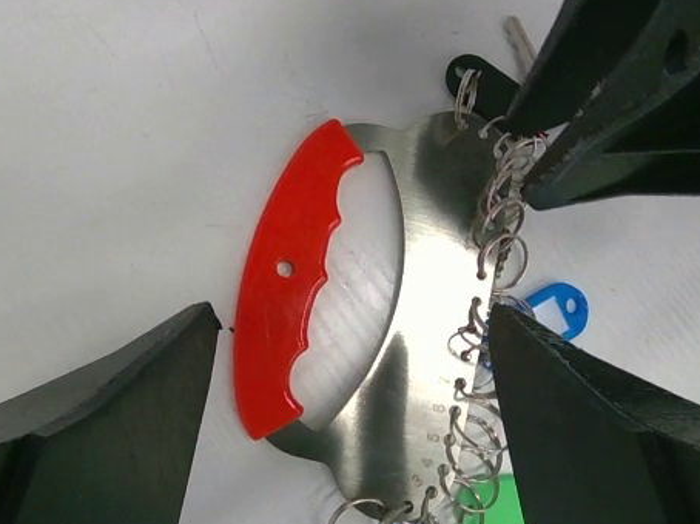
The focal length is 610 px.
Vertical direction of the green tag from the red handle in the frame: down
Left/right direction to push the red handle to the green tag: right.
